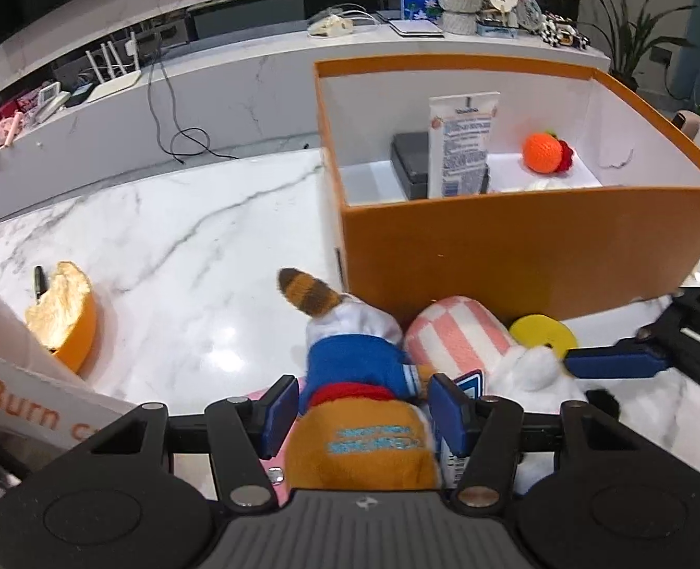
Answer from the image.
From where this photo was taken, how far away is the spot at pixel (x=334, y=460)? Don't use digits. thirteen centimetres
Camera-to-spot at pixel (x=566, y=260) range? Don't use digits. nineteen centimetres
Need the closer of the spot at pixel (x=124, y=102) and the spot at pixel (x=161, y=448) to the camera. the spot at pixel (x=161, y=448)
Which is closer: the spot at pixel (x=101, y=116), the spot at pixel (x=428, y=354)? the spot at pixel (x=428, y=354)
